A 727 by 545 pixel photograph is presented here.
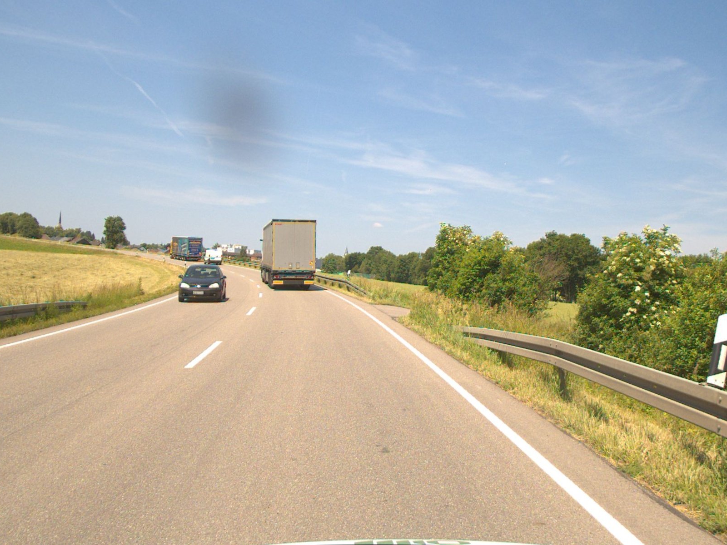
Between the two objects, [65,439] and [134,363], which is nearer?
[65,439]

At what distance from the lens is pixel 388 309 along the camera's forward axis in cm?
2635

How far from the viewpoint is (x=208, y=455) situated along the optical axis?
6120 mm

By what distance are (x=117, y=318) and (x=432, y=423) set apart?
53.1ft

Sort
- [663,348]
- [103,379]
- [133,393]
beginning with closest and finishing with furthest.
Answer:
[133,393] → [103,379] → [663,348]

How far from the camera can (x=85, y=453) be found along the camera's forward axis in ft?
19.9

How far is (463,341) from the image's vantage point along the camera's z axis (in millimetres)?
13363

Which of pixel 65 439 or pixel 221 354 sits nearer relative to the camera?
pixel 65 439

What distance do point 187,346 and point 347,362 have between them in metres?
3.88

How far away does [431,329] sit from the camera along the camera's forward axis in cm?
1696

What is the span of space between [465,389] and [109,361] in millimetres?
5974

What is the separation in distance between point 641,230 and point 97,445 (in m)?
16.7

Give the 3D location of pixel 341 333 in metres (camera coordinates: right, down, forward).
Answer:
(-0.51, 1.35, 17.15)

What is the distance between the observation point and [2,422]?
725cm

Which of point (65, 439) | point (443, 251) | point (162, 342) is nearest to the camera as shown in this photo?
point (65, 439)

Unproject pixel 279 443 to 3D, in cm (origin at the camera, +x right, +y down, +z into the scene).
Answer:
(-75, 145, 654)

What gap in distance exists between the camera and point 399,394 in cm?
901

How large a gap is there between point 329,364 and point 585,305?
11114mm

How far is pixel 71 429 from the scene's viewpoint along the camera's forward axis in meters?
6.95

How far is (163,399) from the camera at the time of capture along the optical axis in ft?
27.9

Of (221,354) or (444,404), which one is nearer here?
(444,404)

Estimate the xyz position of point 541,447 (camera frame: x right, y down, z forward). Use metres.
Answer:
(1.55, 1.45, 6.37)

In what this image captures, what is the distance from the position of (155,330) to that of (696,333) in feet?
39.1
